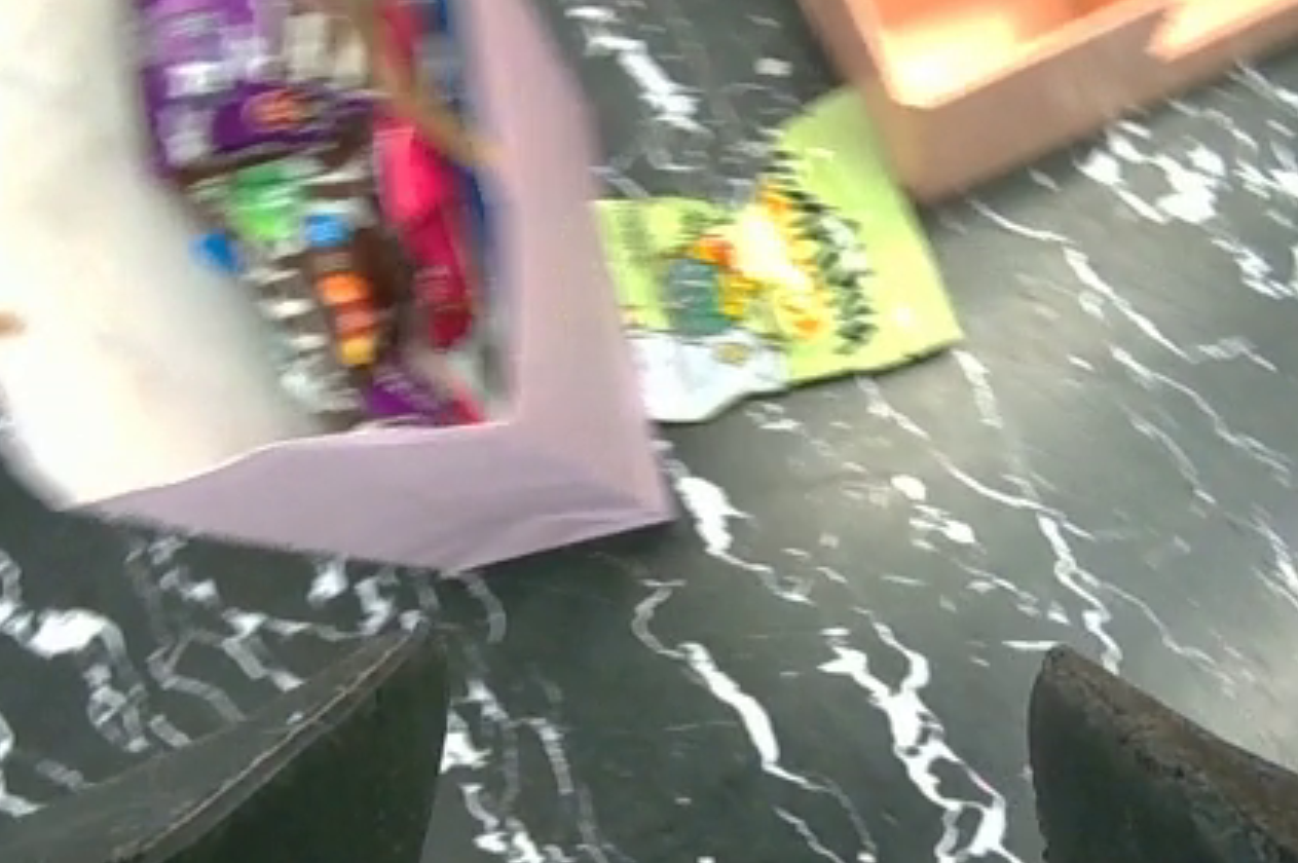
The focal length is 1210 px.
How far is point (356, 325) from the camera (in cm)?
29.6
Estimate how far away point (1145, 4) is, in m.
0.32
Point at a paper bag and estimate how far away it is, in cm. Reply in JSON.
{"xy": [140, 405], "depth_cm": 26.2}
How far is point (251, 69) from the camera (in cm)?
29.1
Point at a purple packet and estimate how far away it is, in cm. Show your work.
Position in the image: (251, 72)
Edge pixels: (139, 43), (321, 11)
Size in pixels = √((321 − 139)² + (43 − 11)²) = 185 px
True size ≈ 4.3 cm
Distance from the camera = focal length × true size ÷ size in pixels = 1210 × 4.3 ÷ 185 = 28.1 cm
